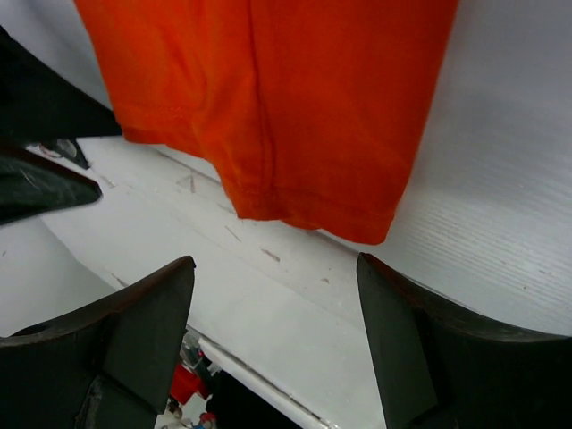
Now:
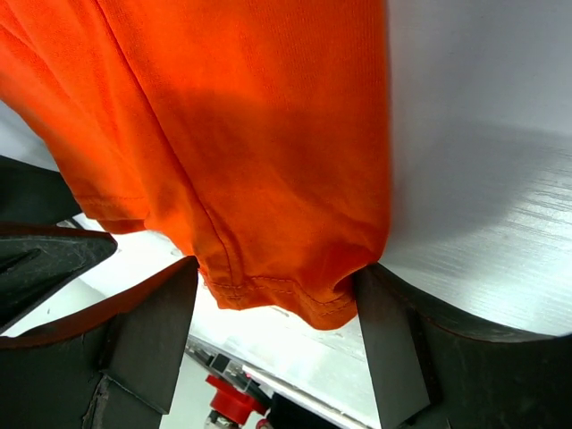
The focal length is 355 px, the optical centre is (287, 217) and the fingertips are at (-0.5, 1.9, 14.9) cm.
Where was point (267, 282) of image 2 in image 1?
[289, 196]
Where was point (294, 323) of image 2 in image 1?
[282, 268]
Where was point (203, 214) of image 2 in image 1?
[256, 110]
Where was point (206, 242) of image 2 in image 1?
[248, 141]
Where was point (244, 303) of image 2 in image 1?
[264, 214]
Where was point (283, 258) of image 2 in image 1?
[313, 172]
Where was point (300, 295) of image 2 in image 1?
[320, 206]
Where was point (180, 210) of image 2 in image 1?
[233, 105]
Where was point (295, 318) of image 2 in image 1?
[286, 261]
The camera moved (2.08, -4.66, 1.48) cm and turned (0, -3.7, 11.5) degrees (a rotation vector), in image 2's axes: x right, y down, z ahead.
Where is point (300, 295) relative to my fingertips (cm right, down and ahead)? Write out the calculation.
In image 1: (320, 206)
Lens distortion: small
Corrected for the turn = (320, 206) rotated by (0, 3.7, -11.5) degrees = (340, 197)
Parallax in y = 197 − 295 = -98 px
Pixels from centre = 197 − 217 = -20 px
Depth = (focal length × move down − pixels from centre × move ahead) ÷ parallax = (355 × (-4.66) − (-20) × 1.48) ÷ (-98) = (-1654.3 − (-29.6)) ÷ (-98) = -1624.7 ÷ (-98) = 16.6 cm
Right of the camera = (x − centre x) × depth ÷ focal length = (300 − 287) × 16.6 ÷ 355 = 0.6 cm
Down from the camera = (y − centre y) × depth ÷ focal length = (295 − 217) × 16.6 ÷ 355 = 3.6 cm
From the fingertips = (right, down, depth) − fingertips = (0.6, 3.6, 16.6) − (-0.5, 1.9, 14.9) = (1.1, 1.7, 1.7) cm
Is that point where the fingertips would close? no
